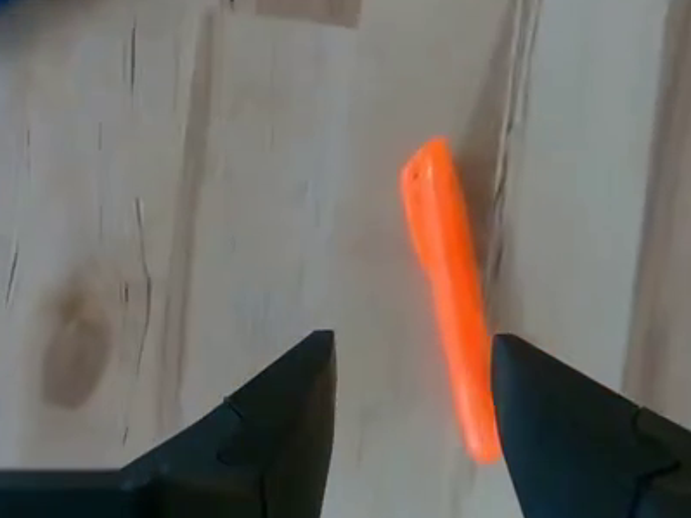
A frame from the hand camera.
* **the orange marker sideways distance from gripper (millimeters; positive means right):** +8
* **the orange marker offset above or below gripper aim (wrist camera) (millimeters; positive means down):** -3
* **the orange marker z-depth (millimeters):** 136
